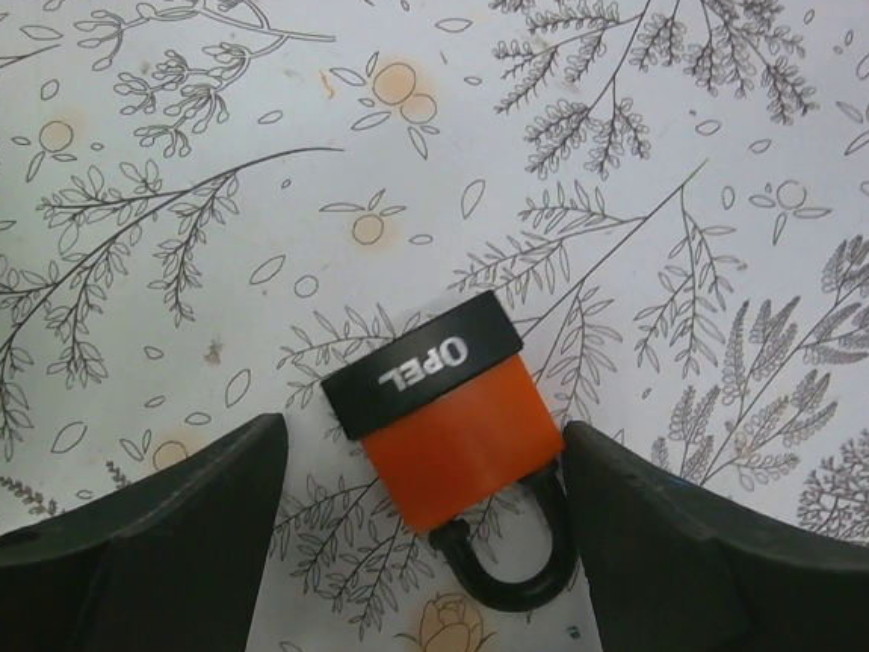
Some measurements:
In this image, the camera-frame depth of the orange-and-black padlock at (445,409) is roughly 13.2 centimeters.
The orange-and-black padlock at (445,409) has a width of 4.1 centimeters.
